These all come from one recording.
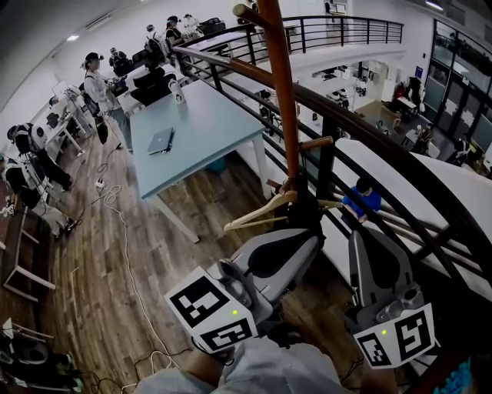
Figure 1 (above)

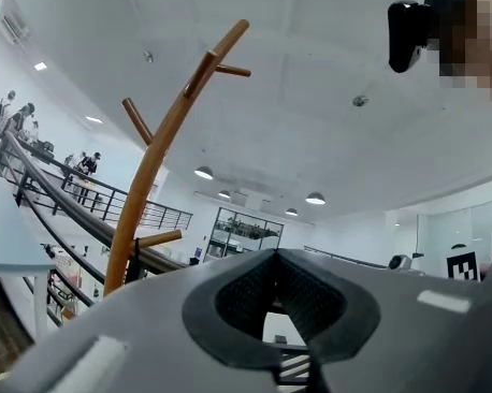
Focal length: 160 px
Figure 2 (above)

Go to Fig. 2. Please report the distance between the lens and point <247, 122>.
approx. 357 centimeters
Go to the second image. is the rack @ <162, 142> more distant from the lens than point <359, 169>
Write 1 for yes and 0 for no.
0
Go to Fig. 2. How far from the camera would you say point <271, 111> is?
approx. 299 centimeters
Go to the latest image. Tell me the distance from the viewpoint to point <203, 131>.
approx. 438 centimeters
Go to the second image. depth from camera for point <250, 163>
approx. 519 centimeters
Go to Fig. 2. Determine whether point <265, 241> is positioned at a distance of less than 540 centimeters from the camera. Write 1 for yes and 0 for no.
0
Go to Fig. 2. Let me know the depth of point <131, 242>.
approx. 25 centimeters
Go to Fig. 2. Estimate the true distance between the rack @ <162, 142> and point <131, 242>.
approx. 18 centimeters
